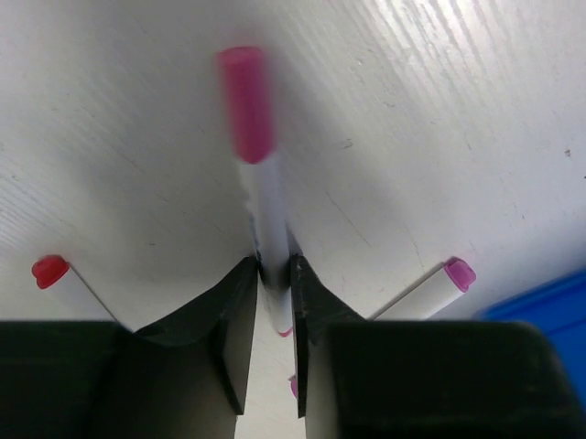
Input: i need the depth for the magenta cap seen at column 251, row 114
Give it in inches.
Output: Approx. 4.1 in
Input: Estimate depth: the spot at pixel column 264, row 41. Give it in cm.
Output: Approx. 9.5 cm
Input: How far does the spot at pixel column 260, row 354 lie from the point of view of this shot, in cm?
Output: Approx. 19.1 cm
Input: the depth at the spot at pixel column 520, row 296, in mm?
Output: Approx. 165 mm
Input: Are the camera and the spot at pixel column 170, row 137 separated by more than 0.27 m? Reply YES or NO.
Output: NO
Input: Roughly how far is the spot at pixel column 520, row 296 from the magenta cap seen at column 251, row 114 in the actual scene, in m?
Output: Approx. 0.149 m
